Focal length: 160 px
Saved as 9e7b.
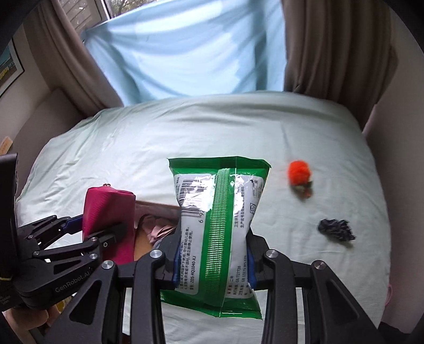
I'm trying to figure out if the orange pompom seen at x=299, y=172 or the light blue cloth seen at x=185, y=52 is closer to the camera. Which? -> the orange pompom
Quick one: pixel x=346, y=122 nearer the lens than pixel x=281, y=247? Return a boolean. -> false
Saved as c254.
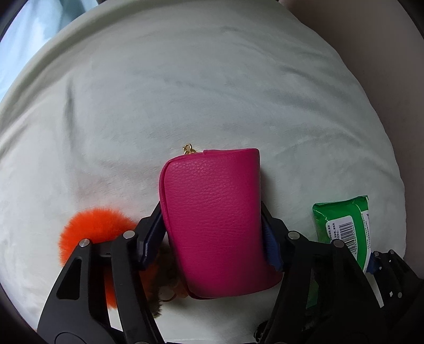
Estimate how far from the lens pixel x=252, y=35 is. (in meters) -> roughly 0.158 m
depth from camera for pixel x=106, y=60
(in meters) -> roughly 0.147 m
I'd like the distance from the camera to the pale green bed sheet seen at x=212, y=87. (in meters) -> roughly 0.140 m
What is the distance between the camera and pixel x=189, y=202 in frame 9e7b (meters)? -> roughly 0.102 m
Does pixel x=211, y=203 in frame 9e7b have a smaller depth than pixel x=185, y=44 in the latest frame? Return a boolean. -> true
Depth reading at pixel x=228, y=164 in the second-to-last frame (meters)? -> roughly 0.108 m
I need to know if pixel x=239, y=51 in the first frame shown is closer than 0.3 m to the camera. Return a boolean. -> false
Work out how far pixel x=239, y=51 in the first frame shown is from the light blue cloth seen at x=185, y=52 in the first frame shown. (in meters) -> roughly 0.297 m
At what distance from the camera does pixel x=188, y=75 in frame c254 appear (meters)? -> roughly 0.143 m
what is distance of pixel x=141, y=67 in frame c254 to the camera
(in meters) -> roughly 0.145 m
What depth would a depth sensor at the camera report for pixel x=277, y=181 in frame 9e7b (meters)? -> roughly 0.446 m
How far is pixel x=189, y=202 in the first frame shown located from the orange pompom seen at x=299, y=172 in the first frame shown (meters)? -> roughly 0.375 m
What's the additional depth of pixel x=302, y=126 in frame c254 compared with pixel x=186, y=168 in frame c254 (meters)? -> roughly 0.050 m
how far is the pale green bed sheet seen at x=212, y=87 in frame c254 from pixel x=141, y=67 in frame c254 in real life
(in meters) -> roughly 0.086 m
